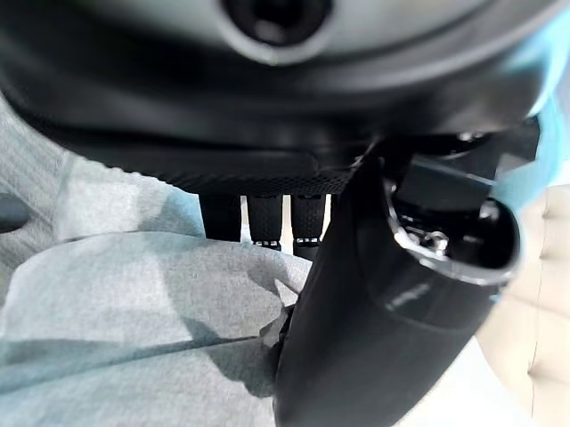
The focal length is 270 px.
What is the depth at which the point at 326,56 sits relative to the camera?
1.85 inches

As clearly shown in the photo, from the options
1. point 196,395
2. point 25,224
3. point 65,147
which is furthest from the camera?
point 25,224

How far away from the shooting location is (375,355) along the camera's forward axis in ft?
0.210

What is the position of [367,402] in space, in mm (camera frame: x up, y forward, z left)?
(-48, 72, -18)

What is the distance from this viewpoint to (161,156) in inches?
2.51

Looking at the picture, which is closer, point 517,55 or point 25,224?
point 517,55

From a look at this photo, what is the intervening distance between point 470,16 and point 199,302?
10.2 cm

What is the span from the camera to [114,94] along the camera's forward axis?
0.165ft

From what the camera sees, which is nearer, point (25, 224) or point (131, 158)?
point (131, 158)

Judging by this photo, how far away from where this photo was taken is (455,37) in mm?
45

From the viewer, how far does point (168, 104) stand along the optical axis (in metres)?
0.052

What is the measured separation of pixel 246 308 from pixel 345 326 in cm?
4.5

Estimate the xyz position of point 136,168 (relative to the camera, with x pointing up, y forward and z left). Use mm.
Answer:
(14, 68, 40)

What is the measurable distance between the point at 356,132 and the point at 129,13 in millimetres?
43

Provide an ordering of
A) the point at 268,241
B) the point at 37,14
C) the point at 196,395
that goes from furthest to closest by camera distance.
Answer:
the point at 268,241 → the point at 196,395 → the point at 37,14

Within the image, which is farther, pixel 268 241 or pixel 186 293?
pixel 268 241

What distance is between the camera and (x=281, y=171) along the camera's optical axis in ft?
0.235

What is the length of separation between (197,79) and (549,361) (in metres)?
0.816

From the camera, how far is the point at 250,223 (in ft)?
0.403

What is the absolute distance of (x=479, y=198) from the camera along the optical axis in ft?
0.200

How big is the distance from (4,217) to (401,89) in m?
0.719

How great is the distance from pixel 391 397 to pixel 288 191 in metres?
0.066

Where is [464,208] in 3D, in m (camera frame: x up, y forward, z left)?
(0.004, 0.063, -0.039)
